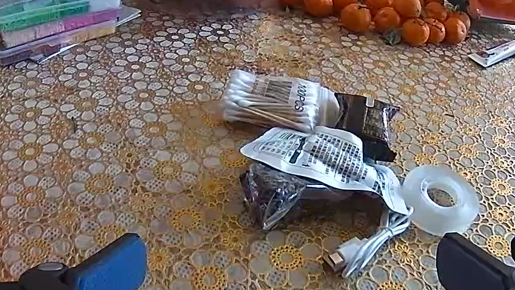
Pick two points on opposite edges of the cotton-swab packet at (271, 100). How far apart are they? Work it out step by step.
Physical span ≈ 9.5 cm
Opposite edges: (223, 94), (339, 110)
Apparent span = √((339 - 223)² + (110 - 94)²) = 117 px
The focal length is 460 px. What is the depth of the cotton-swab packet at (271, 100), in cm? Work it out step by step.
Depth = focal length × physical span / apparent span = 460 × 9.5 / 117 = 37.4 cm
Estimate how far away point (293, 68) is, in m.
0.439
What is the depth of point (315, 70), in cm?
44.2
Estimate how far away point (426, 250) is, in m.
0.287
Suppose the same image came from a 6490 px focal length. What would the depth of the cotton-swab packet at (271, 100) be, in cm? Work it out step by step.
Depth = focal length × physical span / apparent span = 6490 × 9.5 / 117 = 527.0 cm
